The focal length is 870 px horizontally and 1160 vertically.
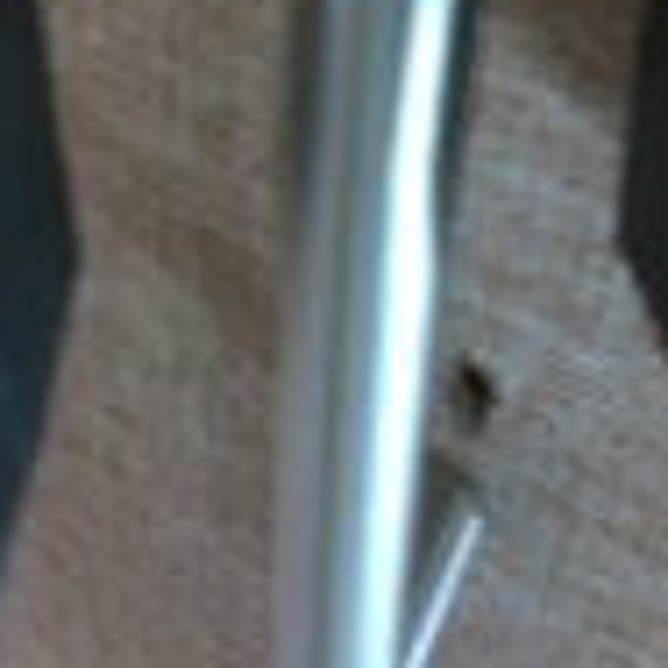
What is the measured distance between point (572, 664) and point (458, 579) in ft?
0.055

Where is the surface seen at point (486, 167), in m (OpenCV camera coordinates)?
(0.016, -0.013, 0.093)

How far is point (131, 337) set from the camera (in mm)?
131

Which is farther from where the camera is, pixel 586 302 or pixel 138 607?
pixel 138 607

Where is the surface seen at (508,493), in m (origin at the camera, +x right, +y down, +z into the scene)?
(0.022, 0.015, 0.111)

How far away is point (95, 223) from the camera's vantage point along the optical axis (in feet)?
0.405

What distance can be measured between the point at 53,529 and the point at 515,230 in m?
0.105

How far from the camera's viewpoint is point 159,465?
0.141m

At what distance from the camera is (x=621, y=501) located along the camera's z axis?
10.4 cm

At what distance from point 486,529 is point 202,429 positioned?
44 mm

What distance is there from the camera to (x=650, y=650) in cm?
11.1

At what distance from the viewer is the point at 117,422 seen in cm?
14.1

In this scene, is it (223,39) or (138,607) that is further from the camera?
(138,607)

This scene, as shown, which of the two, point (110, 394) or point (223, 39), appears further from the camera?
point (110, 394)

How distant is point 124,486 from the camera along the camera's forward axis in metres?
0.148

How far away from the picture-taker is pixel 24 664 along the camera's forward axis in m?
0.192

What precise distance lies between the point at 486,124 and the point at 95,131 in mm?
54
